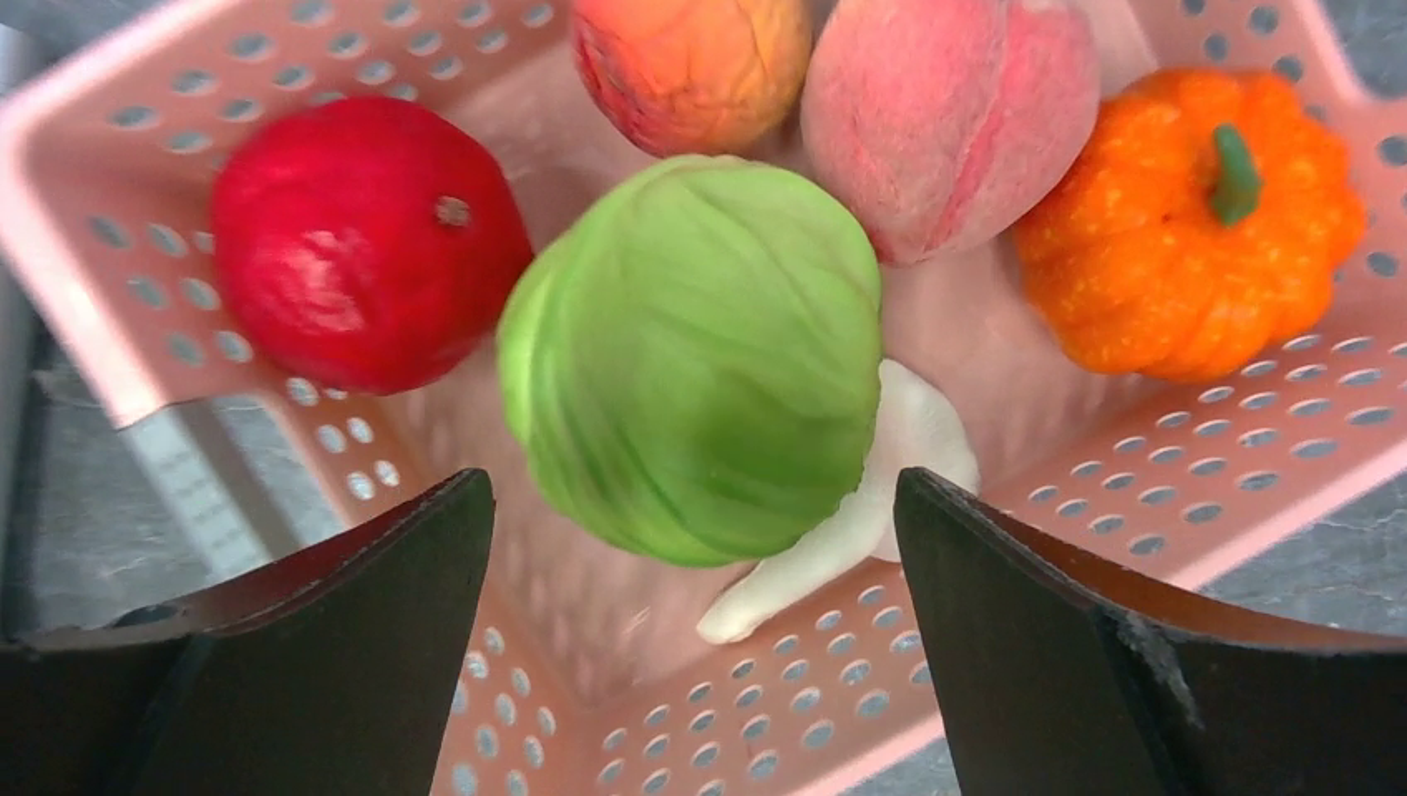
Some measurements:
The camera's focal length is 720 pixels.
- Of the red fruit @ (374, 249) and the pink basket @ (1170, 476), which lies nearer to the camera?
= red fruit
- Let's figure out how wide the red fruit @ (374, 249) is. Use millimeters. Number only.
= 68
